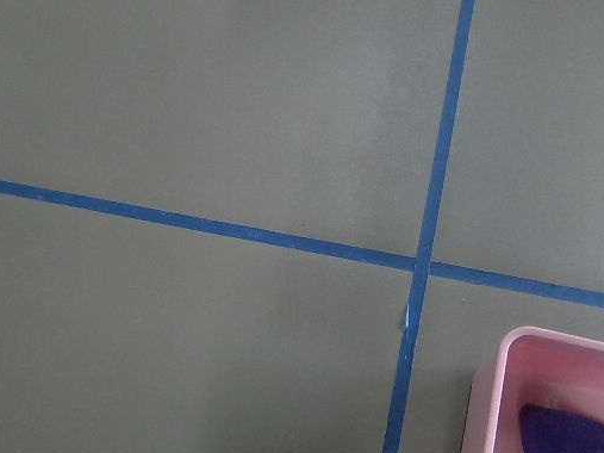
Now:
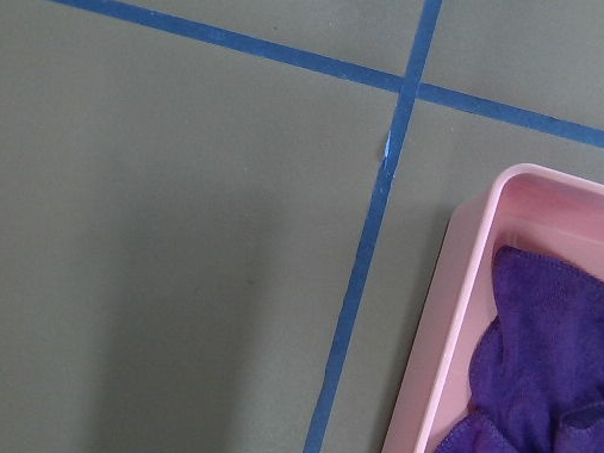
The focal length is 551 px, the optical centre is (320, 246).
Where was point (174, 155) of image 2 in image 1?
[219, 336]
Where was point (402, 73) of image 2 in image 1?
[414, 254]
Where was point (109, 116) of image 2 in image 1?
[163, 305]
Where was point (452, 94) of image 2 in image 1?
[459, 270]
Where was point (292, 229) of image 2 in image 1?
[326, 399]
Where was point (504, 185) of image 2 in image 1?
[510, 347]
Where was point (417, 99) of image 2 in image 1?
[429, 275]
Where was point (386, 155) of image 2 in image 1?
[407, 326]
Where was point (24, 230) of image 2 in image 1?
[84, 412]
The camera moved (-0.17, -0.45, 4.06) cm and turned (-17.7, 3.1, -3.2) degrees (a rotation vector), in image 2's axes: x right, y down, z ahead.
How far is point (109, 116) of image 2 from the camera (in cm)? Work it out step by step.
Same point in image 1: (163, 305)
Lens distortion: small
Without the rotation = (163, 305) rotated by (17.7, -3.1, 3.2) degrees = (129, 122)
Disparity in x = 129 − 109 = 20 px
Pixels from centre = 129 − 320 = -191 px
Depth = (focal length × move right − pixels from centre × move ahead) ÷ disparity = (551 × (-0.17) − (-191) × 4.06) ÷ 20 = (-93.67 − (-775.46)) ÷ 20 = 681.79 ÷ 20 = 34.1 cm
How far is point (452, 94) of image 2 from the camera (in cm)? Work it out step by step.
Same point in image 1: (459, 270)
Lens distortion: small
Without the rotation = (459, 270) rotated by (17.7, -3.1, 3.2) degrees = (435, 104)
Disparity in x = 435 − 452 = -17 px
Pixels from centre = 435 − 320 = 115 px
Depth = (focal length × move right − pixels from centre × move ahead) ÷ disparity = (551 × (-0.17) − 115 × 4.06) ÷ (-17) = (-93.67 − 466.9) ÷ (-17) = -560.57 ÷ (-17) = 33.0 cm
